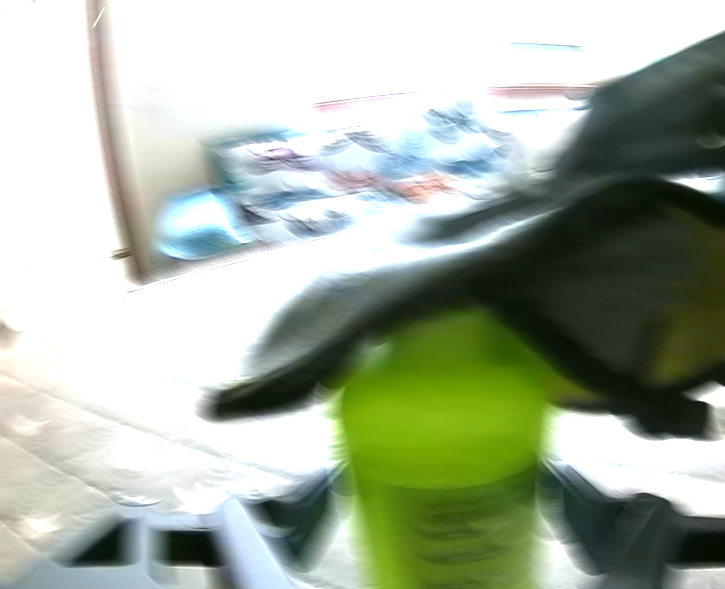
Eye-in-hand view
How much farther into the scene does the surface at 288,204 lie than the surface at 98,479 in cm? around 132 cm
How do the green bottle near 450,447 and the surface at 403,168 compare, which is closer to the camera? the green bottle near 450,447
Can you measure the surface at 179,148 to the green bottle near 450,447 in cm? around 167 cm
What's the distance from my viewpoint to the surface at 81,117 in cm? around 222 cm
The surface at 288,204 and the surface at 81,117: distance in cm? around 159 cm
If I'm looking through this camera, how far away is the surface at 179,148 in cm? around 155 cm
